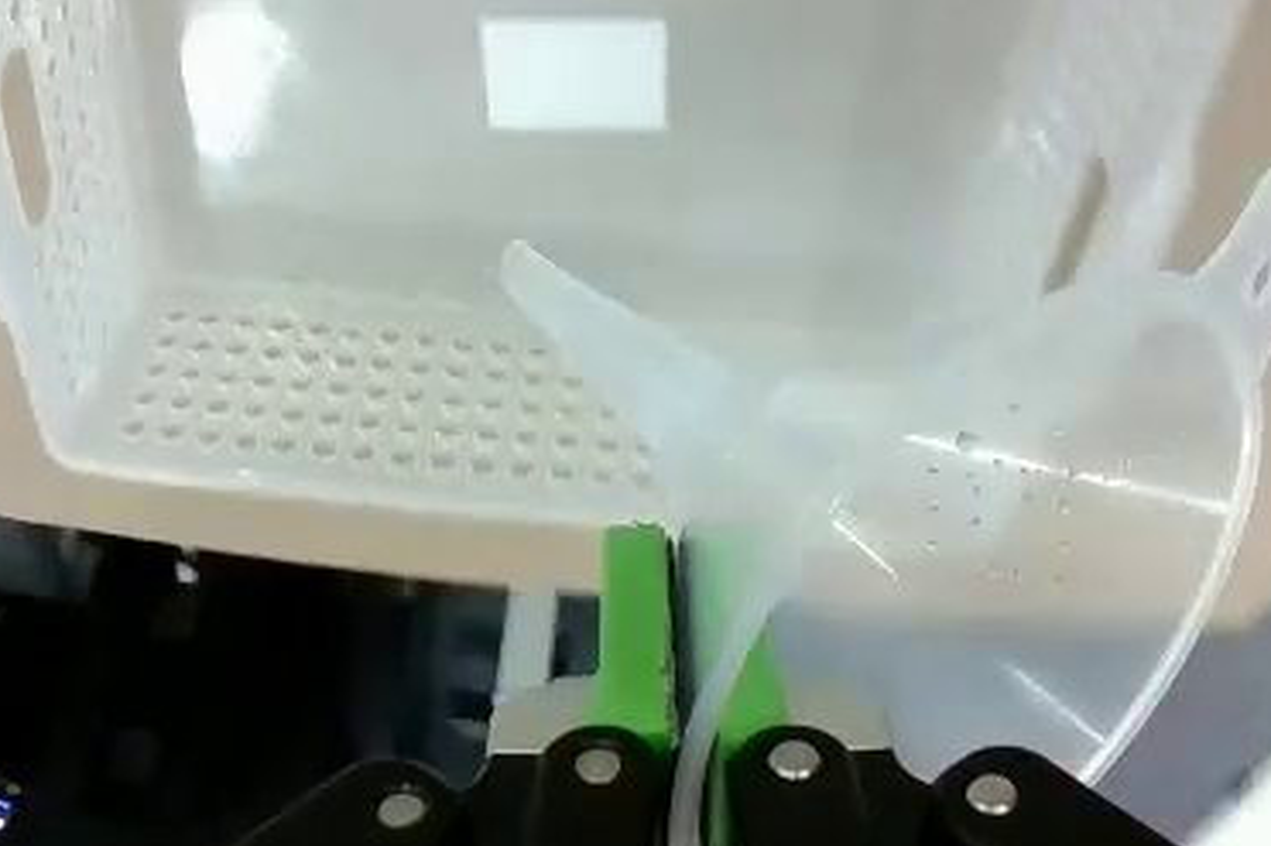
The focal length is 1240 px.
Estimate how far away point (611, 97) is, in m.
0.346
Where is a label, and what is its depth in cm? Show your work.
Position in the image: (573, 70)
Endpoints: (484, 73), (666, 73)
Size in the image = 666 - 484 = 182 px
Actual size ≈ 5.1 cm
Depth = focal length · actual size / size in the image = 1240 · 5.1 / 182 = 34.7 cm
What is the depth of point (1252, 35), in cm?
32.3
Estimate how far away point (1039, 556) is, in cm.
17.0
